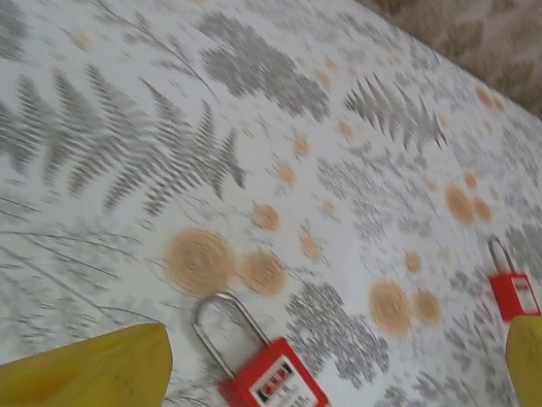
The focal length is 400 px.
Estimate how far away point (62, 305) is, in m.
0.184
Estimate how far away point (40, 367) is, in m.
0.072
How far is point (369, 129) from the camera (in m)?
0.396
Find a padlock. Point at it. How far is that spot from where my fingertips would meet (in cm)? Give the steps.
Where the fingertips would meet: at (336, 340), depth ≈ 9.4 cm
Padlock: at (274, 396), depth ≈ 20.1 cm
Forward = object depth − fingertip depth = 20.1 − 9.4 = 10.7 cm
Right of the fingertips ≈ -2.9 cm
Down from the fingertips ≈ 6.8 cm
Total distance = √(forward² + right² + down²) = √(10.7² + (-2.9)² + 6.8²) = 13.0 cm
